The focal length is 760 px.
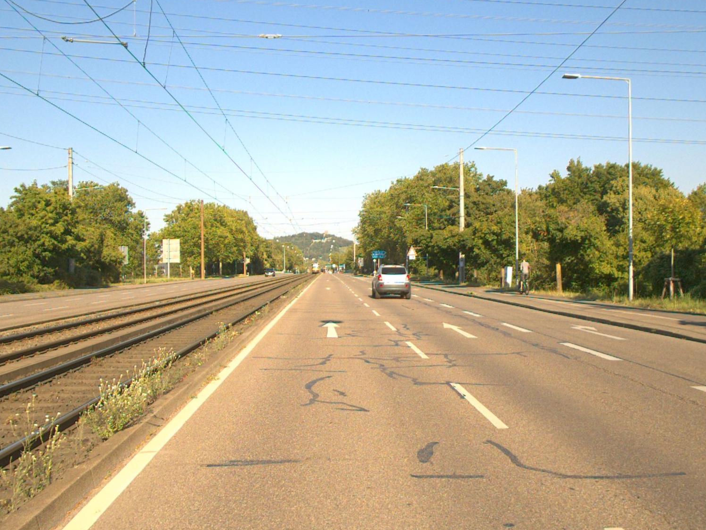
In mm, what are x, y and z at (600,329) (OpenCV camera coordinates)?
(6197, 1537, 19071)

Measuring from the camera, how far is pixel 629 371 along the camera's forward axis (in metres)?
11.5

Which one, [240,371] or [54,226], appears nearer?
[240,371]

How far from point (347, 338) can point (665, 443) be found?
10.0 metres

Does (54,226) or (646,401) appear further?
(54,226)

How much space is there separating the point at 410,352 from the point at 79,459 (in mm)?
8344

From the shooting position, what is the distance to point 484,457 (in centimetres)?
614

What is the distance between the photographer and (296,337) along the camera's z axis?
1641cm

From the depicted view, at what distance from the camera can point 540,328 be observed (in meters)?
19.3

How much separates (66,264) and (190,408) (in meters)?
60.7

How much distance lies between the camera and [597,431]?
7.24 m

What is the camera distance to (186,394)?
342 inches

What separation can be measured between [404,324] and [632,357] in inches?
311

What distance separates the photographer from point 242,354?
43.2 ft

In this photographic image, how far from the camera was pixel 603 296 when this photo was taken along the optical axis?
1267 inches

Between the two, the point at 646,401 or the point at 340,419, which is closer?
the point at 340,419

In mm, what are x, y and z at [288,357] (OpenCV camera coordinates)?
(-1097, 1484, 12839)

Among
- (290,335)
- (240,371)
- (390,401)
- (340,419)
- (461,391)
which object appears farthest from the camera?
(290,335)

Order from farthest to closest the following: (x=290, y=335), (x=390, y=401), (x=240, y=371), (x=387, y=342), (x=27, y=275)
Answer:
(x=27, y=275)
(x=290, y=335)
(x=387, y=342)
(x=240, y=371)
(x=390, y=401)

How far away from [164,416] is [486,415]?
3296mm

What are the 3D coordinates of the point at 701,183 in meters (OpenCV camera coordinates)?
(34.91, -7.74, 76.50)

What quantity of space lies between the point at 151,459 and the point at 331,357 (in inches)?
280

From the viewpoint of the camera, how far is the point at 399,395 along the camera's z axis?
9127 mm
